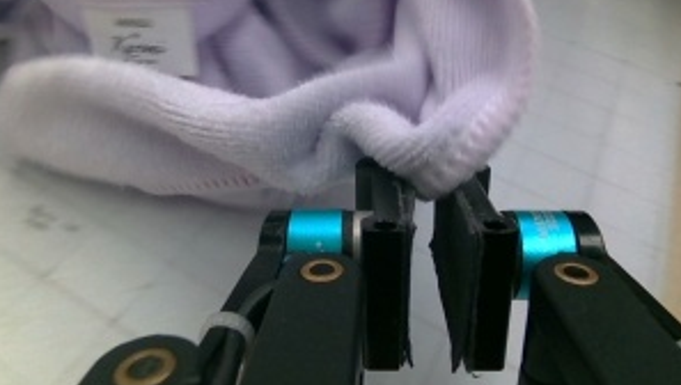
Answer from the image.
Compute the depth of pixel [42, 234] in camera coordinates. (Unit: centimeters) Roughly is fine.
14 centimeters
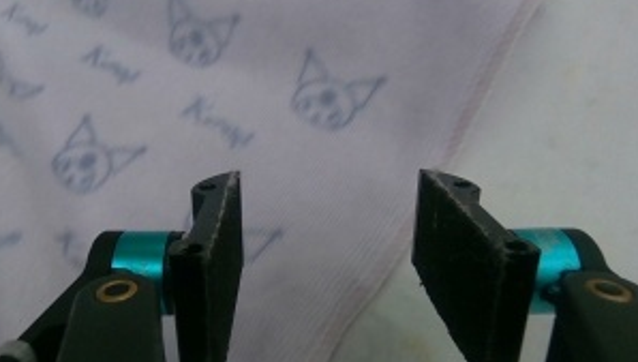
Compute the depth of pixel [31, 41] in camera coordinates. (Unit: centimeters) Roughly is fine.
17 centimeters
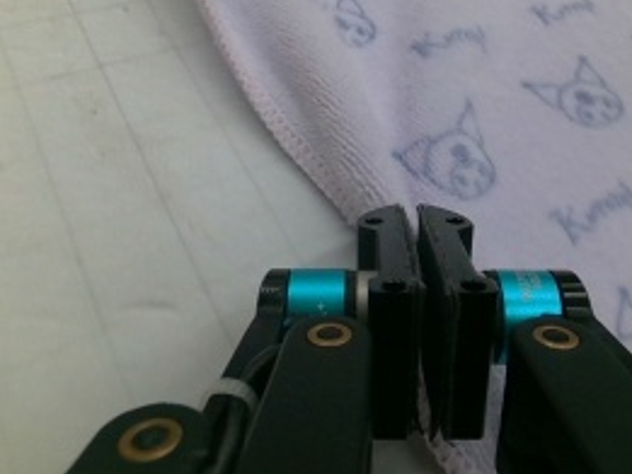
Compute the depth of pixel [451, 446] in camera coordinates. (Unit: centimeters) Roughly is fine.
8 centimeters
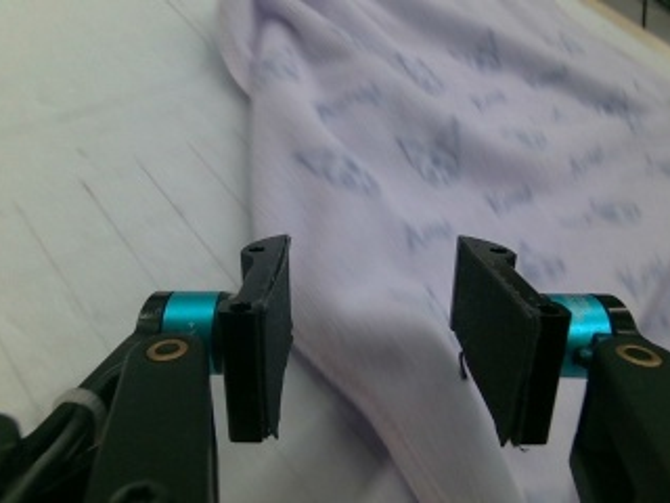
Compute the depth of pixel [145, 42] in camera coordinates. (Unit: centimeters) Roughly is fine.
20 centimeters
